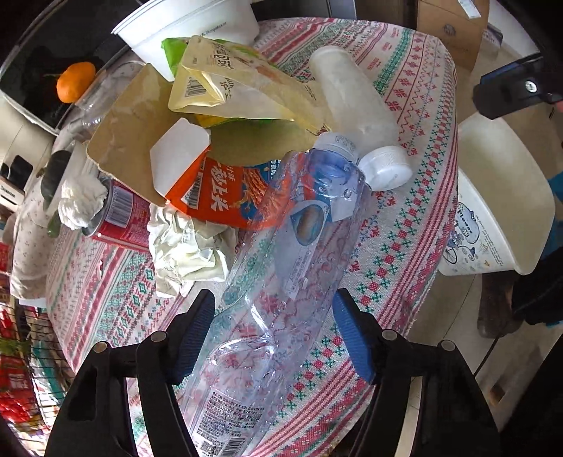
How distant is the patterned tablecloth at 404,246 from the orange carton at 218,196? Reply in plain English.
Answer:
About 133 millimetres apart.
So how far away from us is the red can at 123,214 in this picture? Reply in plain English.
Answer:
Approximately 125 millimetres.
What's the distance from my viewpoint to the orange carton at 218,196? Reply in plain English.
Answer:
It's 143 millimetres away.
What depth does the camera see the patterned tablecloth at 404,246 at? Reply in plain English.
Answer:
Maybe 130 millimetres.
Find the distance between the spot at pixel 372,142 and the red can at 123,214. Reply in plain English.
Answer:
Best guess: 177 millimetres.
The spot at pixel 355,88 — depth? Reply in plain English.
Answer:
It's 133 millimetres away.
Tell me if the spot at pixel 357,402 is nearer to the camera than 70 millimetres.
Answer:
No.
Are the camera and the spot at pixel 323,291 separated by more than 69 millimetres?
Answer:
Yes.
